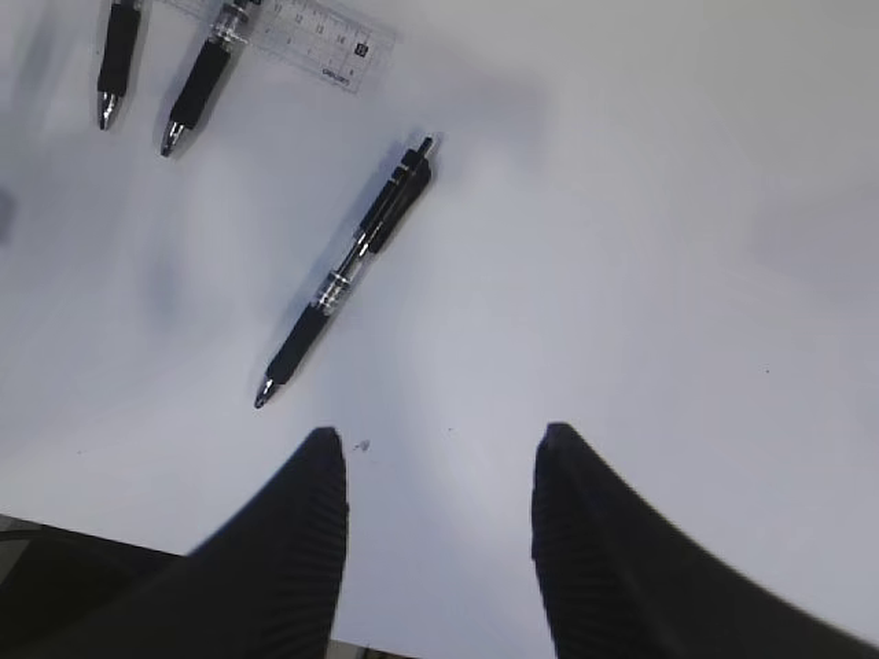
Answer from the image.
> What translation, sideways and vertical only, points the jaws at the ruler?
Just 2.2 inches to the left and 2.4 inches up.
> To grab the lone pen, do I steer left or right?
Pretty sure it's left.
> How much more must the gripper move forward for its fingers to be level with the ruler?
Looks like 8.9 inches.
